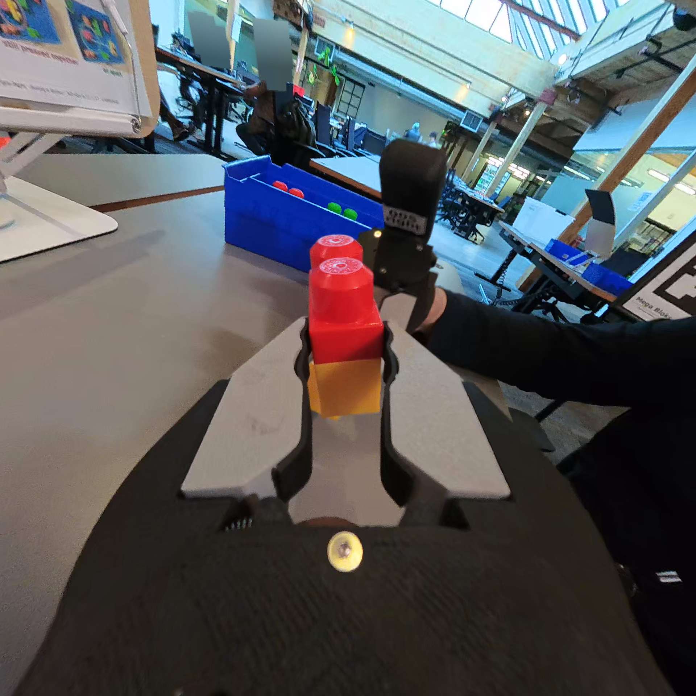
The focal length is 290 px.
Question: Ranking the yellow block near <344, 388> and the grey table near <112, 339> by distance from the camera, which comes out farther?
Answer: the grey table

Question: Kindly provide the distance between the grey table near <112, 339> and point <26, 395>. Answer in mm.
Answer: approximately 66mm

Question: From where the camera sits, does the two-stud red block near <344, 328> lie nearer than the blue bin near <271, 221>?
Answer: yep

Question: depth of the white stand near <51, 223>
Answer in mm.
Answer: approximately 317mm

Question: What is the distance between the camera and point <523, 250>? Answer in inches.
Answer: approximately 117.9in

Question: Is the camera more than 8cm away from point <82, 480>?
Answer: yep

